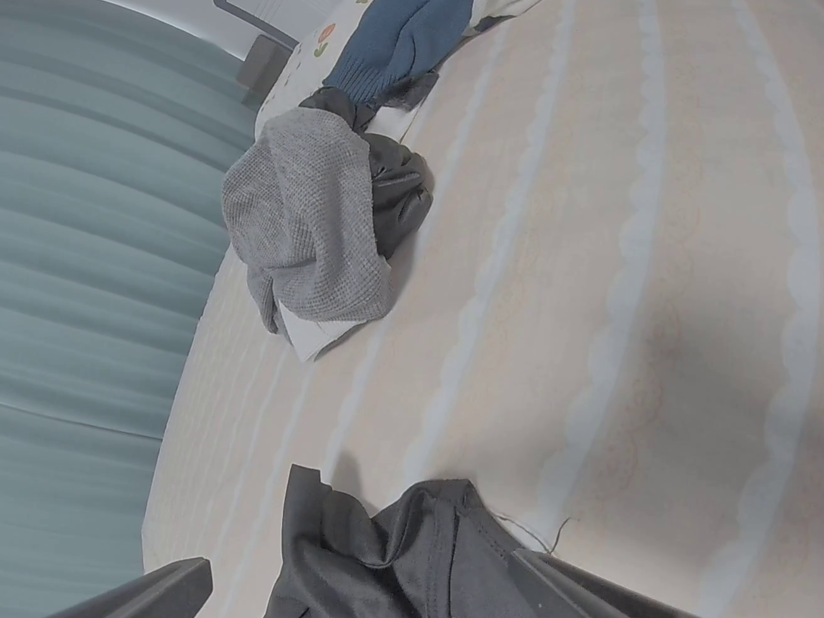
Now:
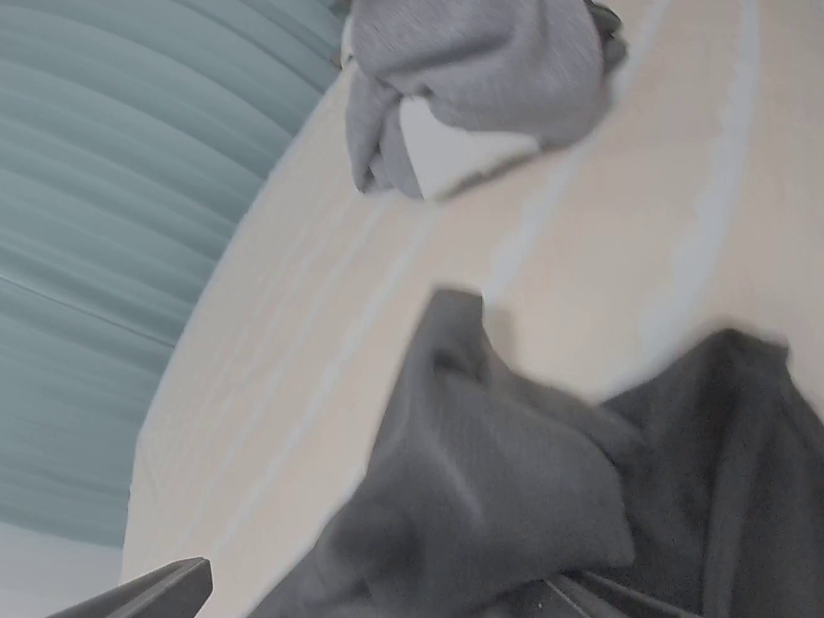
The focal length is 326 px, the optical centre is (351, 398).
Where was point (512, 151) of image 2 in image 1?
[346, 327]
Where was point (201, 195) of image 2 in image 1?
[161, 300]
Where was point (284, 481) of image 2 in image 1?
[255, 565]
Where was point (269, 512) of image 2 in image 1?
[250, 587]
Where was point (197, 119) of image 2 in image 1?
[144, 231]
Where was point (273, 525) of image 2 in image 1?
[253, 595]
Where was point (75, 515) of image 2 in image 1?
hidden
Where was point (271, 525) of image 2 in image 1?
[252, 595]
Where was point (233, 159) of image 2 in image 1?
[183, 262]
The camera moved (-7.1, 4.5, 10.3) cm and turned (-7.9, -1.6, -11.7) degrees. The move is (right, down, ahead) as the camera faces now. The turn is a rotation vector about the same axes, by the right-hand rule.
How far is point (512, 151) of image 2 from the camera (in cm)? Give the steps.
Same point in image 1: (346, 327)
Lens distortion: too large to triangulate
Estimated depth ~ 13.7 cm
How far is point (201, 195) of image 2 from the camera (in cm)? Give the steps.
Same point in image 1: (161, 300)
Lens distortion: too large to triangulate
Estimated depth ~ 102.5 cm
